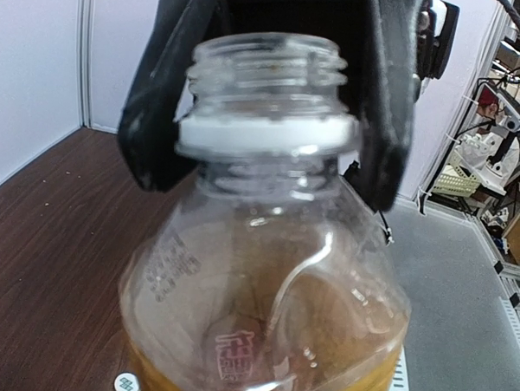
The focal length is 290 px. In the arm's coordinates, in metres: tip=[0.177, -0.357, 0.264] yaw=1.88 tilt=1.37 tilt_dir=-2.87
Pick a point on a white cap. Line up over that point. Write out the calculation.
White cap: pixel (126, 385)
Spot straight below the gripper: below the picture
Offset right in the picture ≈ -0.102 m
Offset up in the picture ≈ 0.051 m
Picture right, in the arm's axes = (cos(yaw), sin(yaw)) = (cos(1.88), sin(1.88)) = (-0.304, 0.953)
Picture up, in the arm's axes = (-sin(yaw), cos(yaw)) = (-0.953, -0.304)
Move = offset right · picture right + offset up · picture up = -0.102 · (-0.304, 0.953) + 0.051 · (-0.953, -0.304) = (-0.018, -0.113) m
Target = tip + move = (0.177, -0.357) + (-0.018, -0.113) = (0.159, -0.470) m
Distance to move = √((-0.018)² + (-0.113)²) = 0.114 m
Already lined up (within 0.02 m)? 0.114 ≥ 0.02, so no
